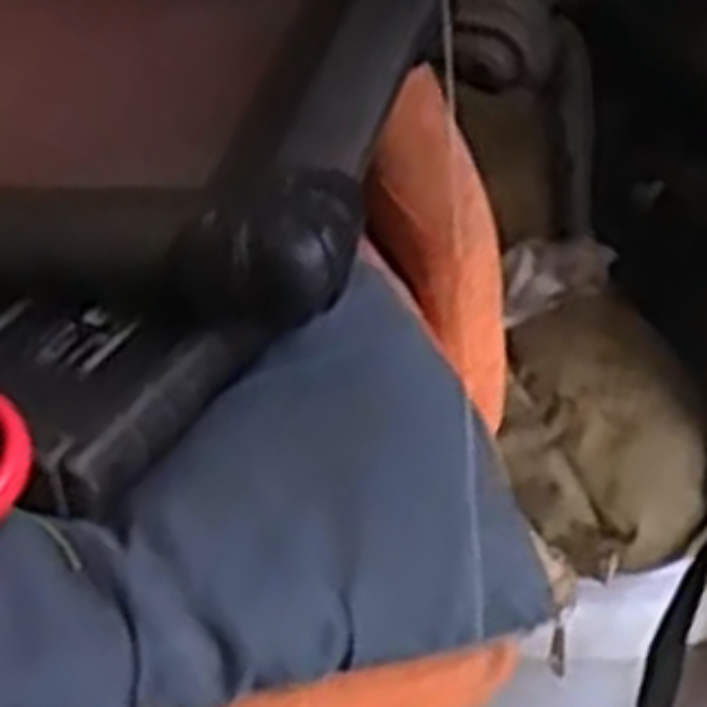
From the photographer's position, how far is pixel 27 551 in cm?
51.9

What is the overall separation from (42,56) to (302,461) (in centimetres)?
23.5

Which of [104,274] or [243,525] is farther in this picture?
[104,274]

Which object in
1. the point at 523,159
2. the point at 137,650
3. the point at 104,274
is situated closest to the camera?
the point at 137,650

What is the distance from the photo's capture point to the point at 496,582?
1.733ft

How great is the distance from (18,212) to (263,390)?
107 mm

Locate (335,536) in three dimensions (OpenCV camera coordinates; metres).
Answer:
(-0.005, 0.057, 0.520)

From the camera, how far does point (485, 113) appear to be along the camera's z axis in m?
0.803

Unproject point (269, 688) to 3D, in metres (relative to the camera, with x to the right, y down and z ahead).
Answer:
(-0.026, 0.104, 0.521)

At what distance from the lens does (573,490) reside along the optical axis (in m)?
0.765

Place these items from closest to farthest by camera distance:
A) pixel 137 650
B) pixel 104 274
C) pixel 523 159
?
pixel 137 650, pixel 104 274, pixel 523 159

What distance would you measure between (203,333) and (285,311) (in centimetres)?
4.1

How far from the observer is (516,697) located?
900 mm

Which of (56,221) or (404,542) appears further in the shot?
(56,221)

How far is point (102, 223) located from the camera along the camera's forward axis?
1.913 ft

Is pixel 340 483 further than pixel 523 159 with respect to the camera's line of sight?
No

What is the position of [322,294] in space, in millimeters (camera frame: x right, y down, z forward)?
(-10, -19, 552)

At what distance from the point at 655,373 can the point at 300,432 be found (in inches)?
10.51

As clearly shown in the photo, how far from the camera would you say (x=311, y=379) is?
57.7 centimetres

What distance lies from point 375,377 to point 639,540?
0.777 feet

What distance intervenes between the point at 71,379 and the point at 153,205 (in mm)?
65

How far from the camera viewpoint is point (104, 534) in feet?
1.724

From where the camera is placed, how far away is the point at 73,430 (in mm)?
539
